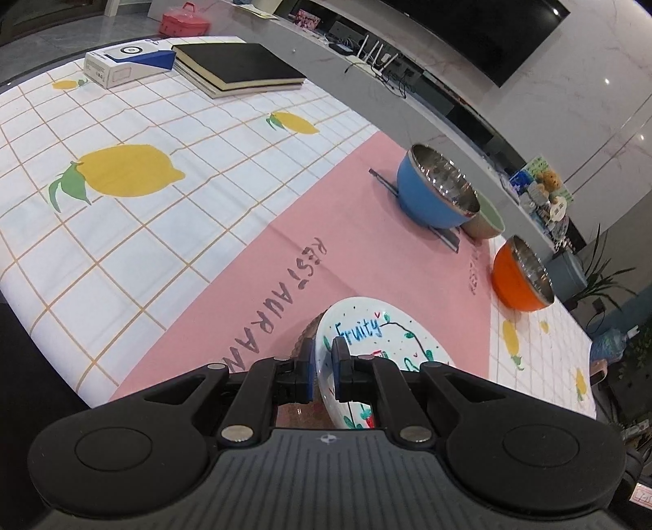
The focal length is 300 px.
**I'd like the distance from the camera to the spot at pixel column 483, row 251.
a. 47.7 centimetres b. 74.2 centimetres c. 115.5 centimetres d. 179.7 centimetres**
a. 47.7 centimetres

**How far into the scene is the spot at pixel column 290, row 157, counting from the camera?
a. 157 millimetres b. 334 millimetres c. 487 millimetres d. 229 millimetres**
b. 334 millimetres

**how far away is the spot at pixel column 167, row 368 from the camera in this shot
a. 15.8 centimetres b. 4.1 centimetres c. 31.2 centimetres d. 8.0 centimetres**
a. 15.8 centimetres

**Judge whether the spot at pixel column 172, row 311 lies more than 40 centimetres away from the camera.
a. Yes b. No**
b. No

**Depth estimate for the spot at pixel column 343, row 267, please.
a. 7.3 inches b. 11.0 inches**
b. 11.0 inches

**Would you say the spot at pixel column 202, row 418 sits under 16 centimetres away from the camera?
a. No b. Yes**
b. Yes

